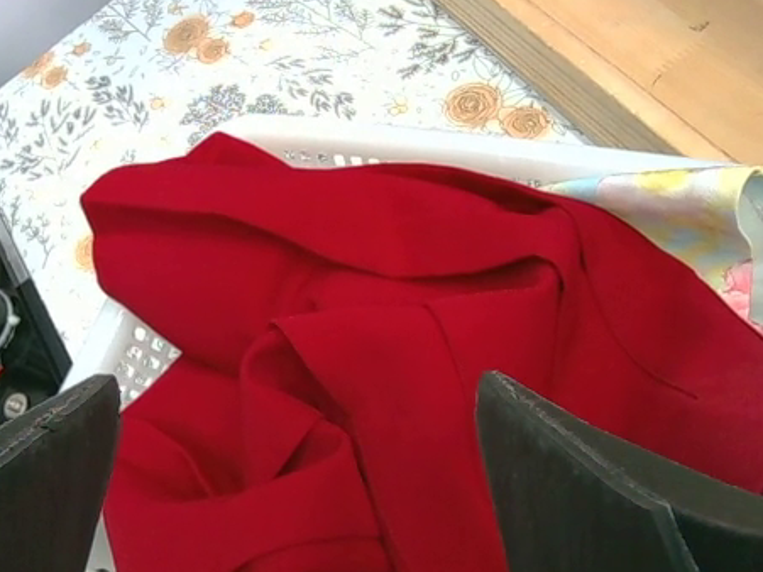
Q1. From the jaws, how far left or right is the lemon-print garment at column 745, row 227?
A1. 0.177 metres right

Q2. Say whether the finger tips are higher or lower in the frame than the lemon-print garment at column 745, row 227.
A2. lower

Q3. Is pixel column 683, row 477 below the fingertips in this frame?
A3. yes

